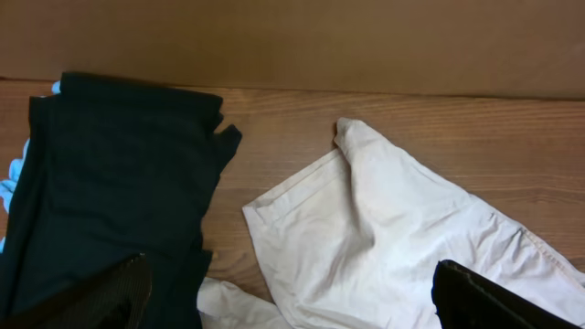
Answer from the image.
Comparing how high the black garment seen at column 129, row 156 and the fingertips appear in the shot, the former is higher.
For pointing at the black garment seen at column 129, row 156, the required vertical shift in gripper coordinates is down.
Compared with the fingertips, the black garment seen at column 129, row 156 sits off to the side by 229 mm left.
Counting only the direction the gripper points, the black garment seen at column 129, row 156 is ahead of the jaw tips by 303 mm.
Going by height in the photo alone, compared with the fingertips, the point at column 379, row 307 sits lower.
